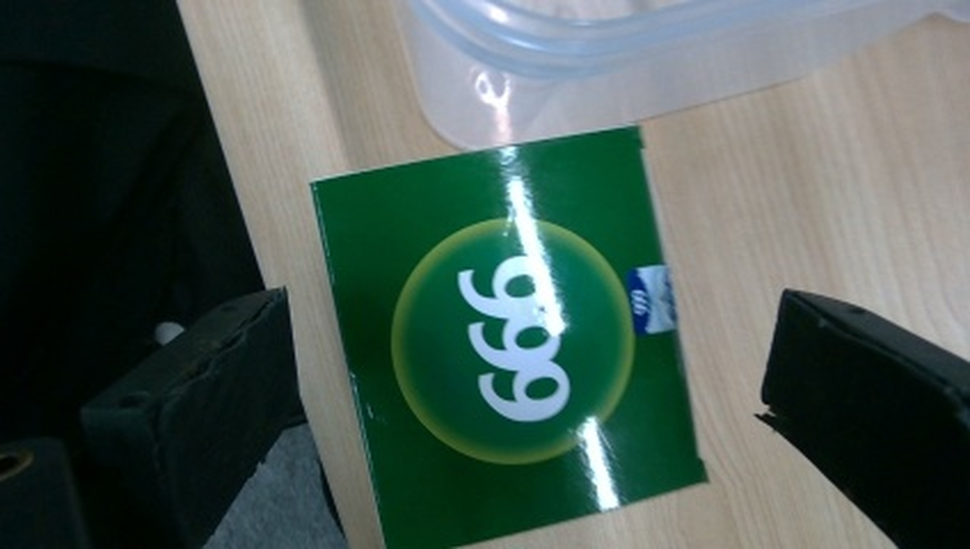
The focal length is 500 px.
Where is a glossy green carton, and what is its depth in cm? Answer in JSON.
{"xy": [504, 296], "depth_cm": 11.1}
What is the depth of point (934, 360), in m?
0.06
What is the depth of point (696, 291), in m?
0.20
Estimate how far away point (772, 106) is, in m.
0.21
